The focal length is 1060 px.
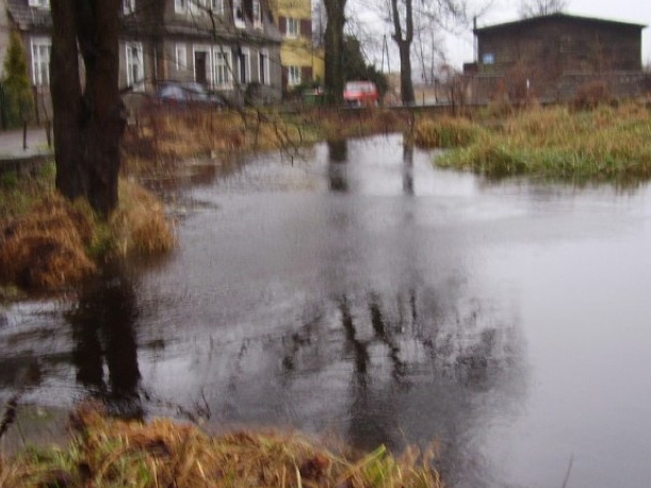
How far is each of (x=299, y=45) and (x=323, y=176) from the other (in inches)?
205

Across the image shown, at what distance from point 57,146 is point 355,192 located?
649 cm

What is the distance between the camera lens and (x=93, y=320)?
8.29 m

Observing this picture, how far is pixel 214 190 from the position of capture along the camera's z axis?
1797 centimetres

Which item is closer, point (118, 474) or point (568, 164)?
point (118, 474)

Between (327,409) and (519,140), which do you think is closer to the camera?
(327,409)

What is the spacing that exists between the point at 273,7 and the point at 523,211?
6228 millimetres

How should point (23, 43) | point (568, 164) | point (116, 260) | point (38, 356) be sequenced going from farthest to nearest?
point (23, 43)
point (568, 164)
point (116, 260)
point (38, 356)

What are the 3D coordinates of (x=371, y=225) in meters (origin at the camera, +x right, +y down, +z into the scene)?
(0.59, -0.24, 13.57)

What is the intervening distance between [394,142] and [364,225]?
52.6 ft

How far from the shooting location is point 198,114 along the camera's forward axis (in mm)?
28629

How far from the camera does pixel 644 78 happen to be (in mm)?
40399

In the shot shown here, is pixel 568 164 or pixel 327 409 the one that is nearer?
pixel 327 409

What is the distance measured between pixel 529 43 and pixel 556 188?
46.0 m

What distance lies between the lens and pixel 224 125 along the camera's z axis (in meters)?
28.3

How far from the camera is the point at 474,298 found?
354 inches

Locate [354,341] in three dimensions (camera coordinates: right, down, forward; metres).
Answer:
(0.21, 0.70, 7.60)

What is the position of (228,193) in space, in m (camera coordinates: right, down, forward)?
(-1.59, -0.83, 17.45)

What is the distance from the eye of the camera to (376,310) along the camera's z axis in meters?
8.58

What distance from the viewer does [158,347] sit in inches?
295

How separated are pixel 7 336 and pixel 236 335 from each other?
1.68m

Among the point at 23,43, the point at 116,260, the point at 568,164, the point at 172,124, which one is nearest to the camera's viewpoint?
the point at 116,260

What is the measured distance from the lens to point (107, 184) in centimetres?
1207
